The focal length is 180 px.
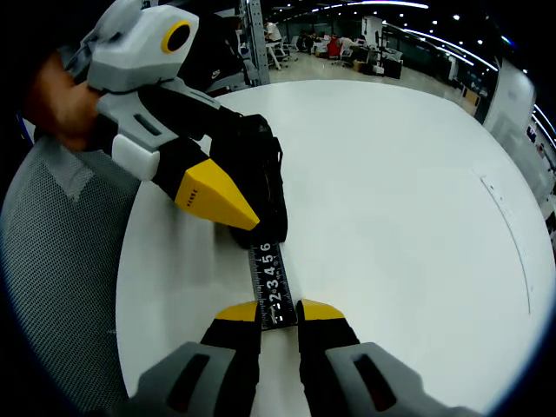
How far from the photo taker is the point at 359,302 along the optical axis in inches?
4.67

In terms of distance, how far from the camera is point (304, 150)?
0.722ft

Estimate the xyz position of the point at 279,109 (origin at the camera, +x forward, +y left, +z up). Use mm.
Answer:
(302, 2, 198)

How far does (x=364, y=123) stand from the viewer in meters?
0.26

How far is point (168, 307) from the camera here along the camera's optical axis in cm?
12.6

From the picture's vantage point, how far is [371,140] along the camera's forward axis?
0.747 ft

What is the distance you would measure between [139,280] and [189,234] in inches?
3.10

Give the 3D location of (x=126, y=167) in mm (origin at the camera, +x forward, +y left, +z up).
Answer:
(78, 92, 29)

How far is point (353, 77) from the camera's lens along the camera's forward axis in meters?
2.59

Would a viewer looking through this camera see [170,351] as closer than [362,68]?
Yes

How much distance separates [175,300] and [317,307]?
120 millimetres

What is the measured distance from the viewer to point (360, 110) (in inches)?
11.26

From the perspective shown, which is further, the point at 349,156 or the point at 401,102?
the point at 401,102

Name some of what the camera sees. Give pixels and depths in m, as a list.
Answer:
- black case (254, 160): 0.113 m
- blade (271, 280): 0.122 m

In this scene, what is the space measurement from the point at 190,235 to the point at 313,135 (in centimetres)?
20.2

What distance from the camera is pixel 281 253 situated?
14.8 cm

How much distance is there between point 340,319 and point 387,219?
0.12 meters
